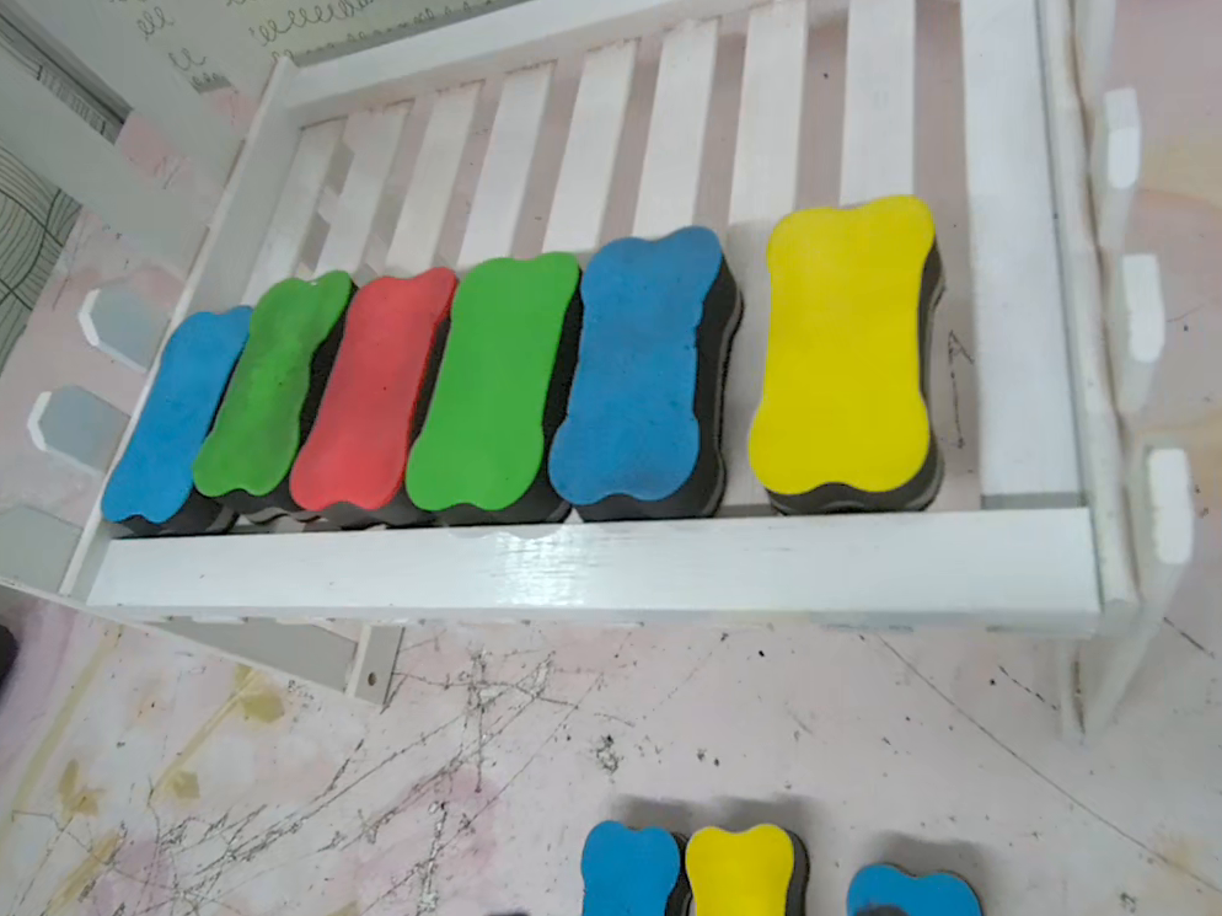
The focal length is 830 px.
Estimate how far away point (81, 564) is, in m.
0.246
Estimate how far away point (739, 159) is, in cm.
24.0
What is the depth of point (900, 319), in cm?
17.7
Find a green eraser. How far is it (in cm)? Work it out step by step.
Position in the image: (294, 322)
Endpoints: (235, 508), (302, 279)
Span in the image = sqrt((302 - 235)**2 + (508 - 279)**2) = 239 px
True span ~ 7.0 cm
Depth = focal length * true span / span in the image = 830 * 7.0 / 239 = 24.3 cm
